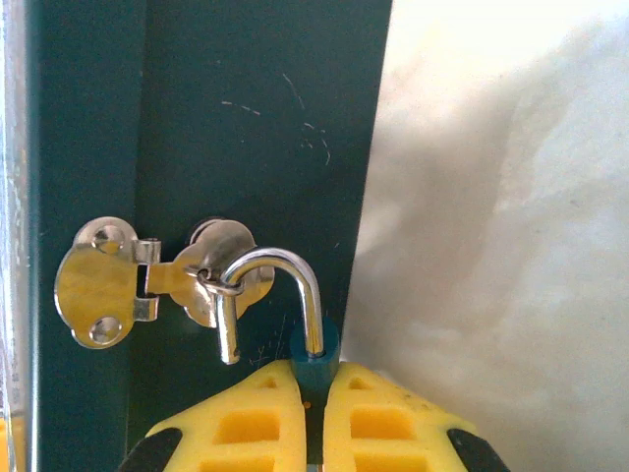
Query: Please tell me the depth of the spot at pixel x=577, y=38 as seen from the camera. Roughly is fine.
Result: 0.07 meters
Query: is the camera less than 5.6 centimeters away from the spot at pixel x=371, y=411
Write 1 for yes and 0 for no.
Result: 0
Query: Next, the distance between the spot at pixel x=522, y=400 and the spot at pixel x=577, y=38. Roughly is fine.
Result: 0.07 meters
